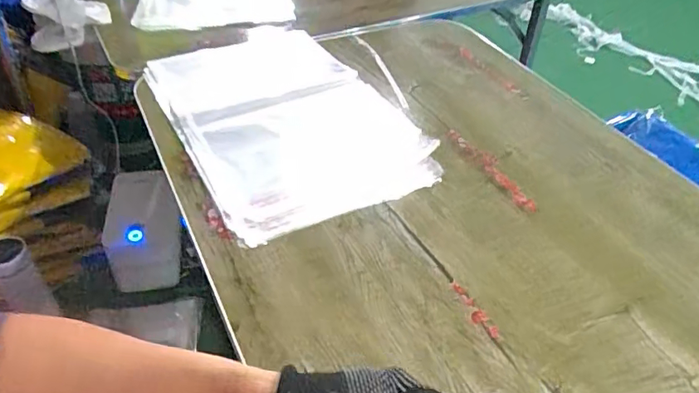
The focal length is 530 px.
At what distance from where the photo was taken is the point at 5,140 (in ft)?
2.788

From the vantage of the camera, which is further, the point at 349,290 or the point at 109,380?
the point at 349,290

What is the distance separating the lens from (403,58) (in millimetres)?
928

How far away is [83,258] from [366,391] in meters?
0.904

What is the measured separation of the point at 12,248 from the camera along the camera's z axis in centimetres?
84.3

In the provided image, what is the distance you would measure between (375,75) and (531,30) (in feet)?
2.699

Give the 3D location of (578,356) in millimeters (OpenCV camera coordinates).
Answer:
(209, 146, 486)

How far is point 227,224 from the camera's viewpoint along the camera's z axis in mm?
572

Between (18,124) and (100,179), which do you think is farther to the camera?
(100,179)

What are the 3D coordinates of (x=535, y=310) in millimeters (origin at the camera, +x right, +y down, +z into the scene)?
(182, 111, 519)

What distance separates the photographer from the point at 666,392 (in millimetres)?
459

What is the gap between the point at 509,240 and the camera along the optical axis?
59.2 centimetres

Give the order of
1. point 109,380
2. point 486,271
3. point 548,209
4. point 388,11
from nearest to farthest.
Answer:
point 109,380
point 486,271
point 548,209
point 388,11

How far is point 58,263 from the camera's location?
1.045 metres

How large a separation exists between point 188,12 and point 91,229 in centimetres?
44.9

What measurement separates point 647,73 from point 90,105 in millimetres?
1852

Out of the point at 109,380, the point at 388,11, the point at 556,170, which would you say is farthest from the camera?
the point at 388,11

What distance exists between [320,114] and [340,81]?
121 mm

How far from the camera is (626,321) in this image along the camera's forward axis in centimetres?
51.8

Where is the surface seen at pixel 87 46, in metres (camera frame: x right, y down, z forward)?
(-0.427, -0.245, 0.870)

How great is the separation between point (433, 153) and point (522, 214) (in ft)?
0.439

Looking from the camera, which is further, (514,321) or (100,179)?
(100,179)

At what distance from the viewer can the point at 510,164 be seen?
0.704 m
